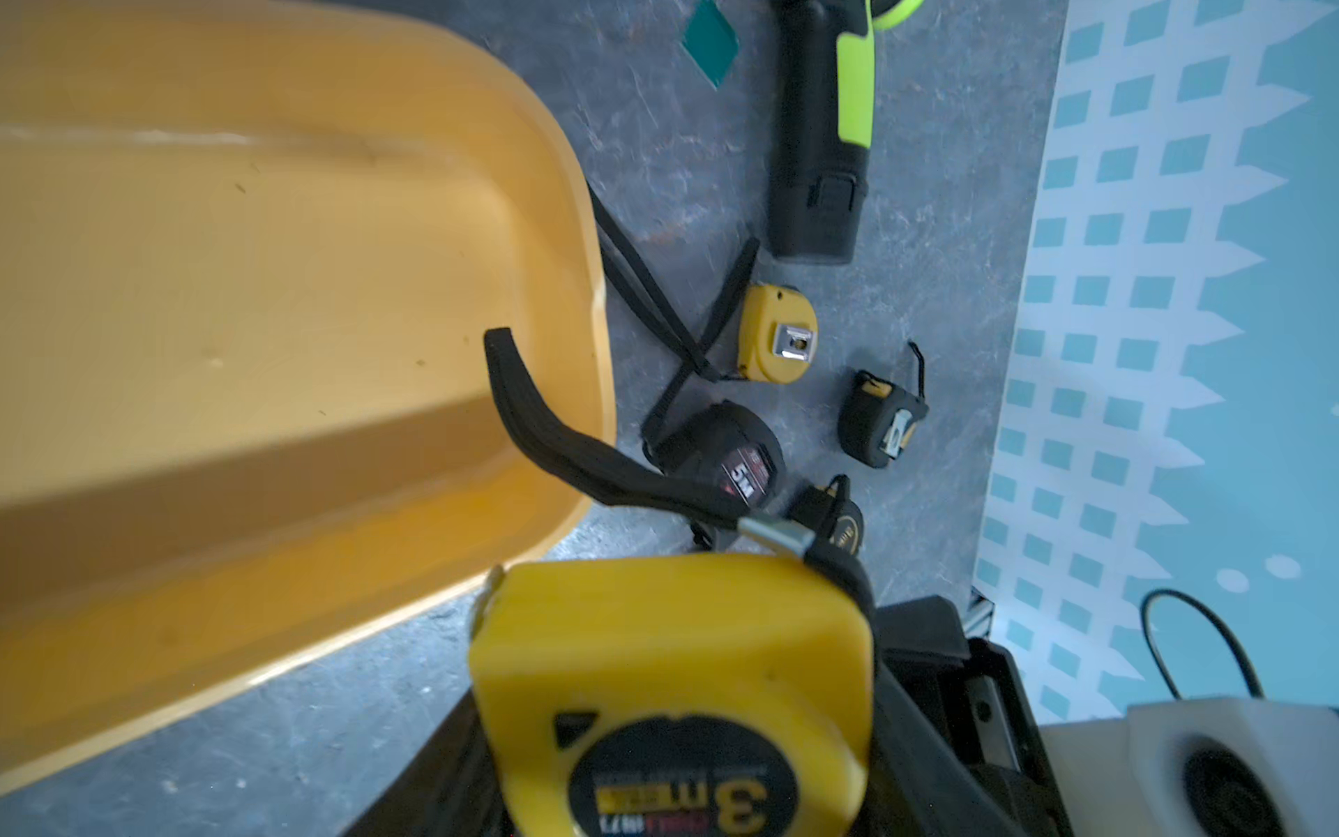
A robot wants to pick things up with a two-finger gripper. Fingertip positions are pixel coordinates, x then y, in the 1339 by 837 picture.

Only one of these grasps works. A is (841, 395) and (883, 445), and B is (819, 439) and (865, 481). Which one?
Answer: A

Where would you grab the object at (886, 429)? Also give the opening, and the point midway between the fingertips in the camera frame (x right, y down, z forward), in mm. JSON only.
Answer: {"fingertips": [[852, 473], [880, 365]], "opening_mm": 85, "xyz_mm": [158, 8, 382]}

